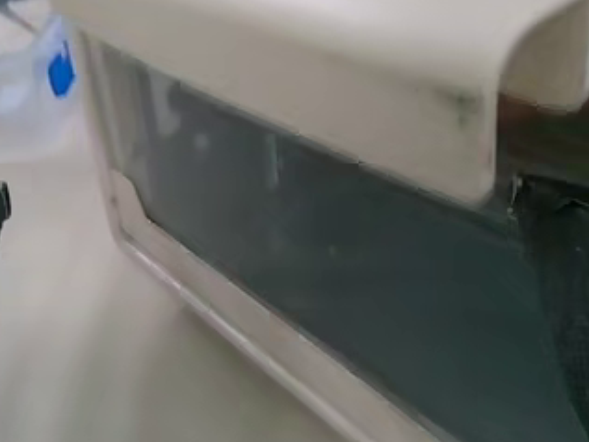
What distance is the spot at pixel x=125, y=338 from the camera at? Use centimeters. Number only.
30.8
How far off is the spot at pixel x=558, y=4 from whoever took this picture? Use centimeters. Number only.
8.9
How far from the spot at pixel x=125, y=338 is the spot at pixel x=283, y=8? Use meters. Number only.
0.225
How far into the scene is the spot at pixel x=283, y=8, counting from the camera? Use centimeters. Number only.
11.0
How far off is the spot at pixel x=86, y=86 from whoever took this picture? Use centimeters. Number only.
25.5
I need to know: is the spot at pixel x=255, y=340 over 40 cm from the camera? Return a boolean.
false
